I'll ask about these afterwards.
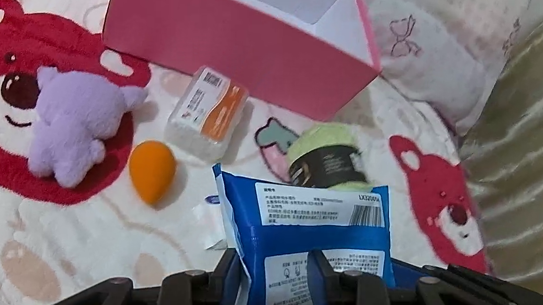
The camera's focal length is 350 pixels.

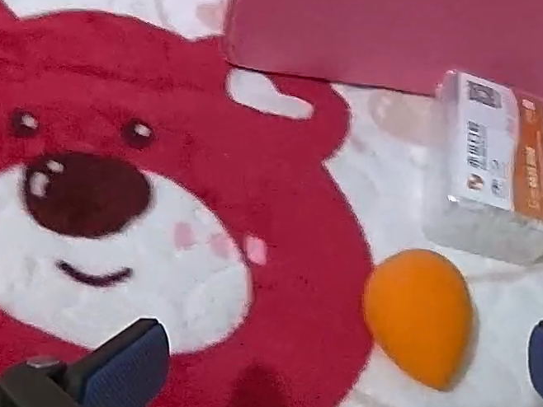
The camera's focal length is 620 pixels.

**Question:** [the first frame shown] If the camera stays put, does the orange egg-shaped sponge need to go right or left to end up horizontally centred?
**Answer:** Right.

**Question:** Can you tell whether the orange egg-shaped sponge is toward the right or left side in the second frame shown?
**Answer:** Right.

